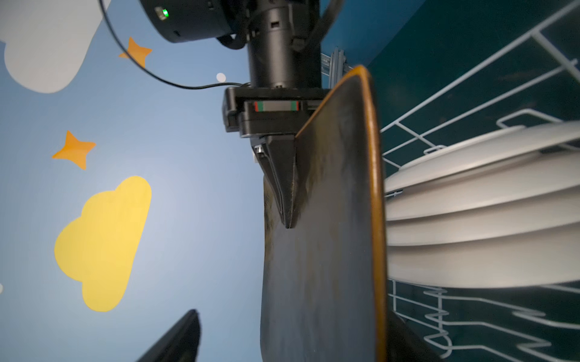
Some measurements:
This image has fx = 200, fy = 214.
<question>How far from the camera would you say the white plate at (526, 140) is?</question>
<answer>approximately 147 millimeters</answer>
